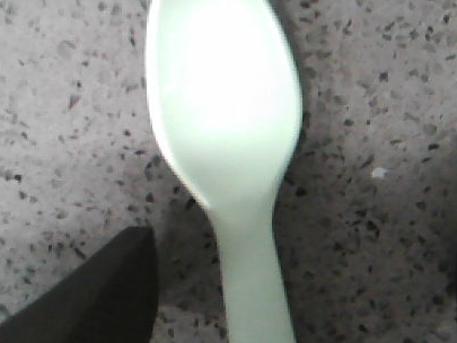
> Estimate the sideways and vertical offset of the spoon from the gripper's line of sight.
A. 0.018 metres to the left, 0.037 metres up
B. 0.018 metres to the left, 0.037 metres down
A
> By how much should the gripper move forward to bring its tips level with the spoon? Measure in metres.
0.012 metres
